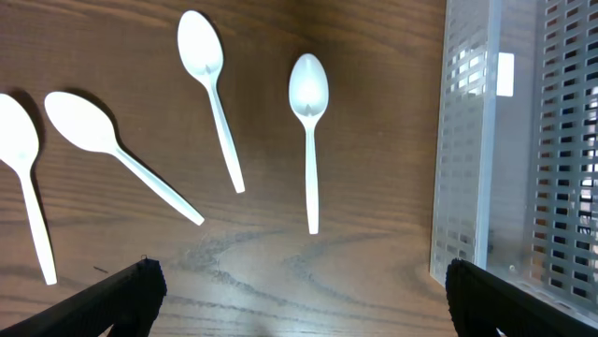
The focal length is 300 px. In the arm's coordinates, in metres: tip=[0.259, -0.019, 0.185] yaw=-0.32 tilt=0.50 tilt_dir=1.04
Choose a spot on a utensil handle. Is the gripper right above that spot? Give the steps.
Utensil handle: at (159, 186)
Where the gripper would land: (275, 211)
Offset right in the picture ≈ -0.109 m
Offset up in the picture ≈ 0.023 m
Picture right, in the arm's axes = (cos(yaw), sin(yaw)) = (cos(-0.32), sin(-0.32)) = (0.949, -0.315)
Picture up, in the arm's axes = (-sin(yaw), cos(yaw)) = (0.315, 0.949)
Move = offset right × picture right + offset up × picture up = -0.109 × (0.949, -0.315) + 0.023 × (0.315, 0.949) = (-0.096, 0.056) m
Target = tip + move = (0.259, -0.019) + (-0.096, 0.056) = (0.163, 0.037) m
Length of the move = √((-0.096)² + 0.056²) = 0.111 m
Lined up (within 0.02 m)? 0.111 ≥ 0.02, so no
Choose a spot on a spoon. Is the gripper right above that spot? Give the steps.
Spoon: at (81, 122)
Where the gripper would land: (275, 211)
Offset right in the picture ≈ -0.175 m
Offset up in the picture ≈ 0.080 m
Picture right, in the arm's axes = (cos(yaw), sin(yaw)) = (cos(-0.32), sin(-0.32)) = (0.949, -0.315)
Picture up, in the arm's axes = (-sin(yaw), cos(yaw)) = (0.315, 0.949)
Move = offset right × picture right + offset up × picture up = -0.175 × (0.949, -0.315) + 0.080 × (0.315, 0.949) = (-0.141, 0.131) m
Target = tip + move = (0.259, -0.019) + (-0.141, 0.131) = (0.118, 0.112) m
Length of the move = √((-0.141)² + 0.131²) = 0.192 m
Lined up (within 0.02 m)? 0.192 ≥ 0.02, so no
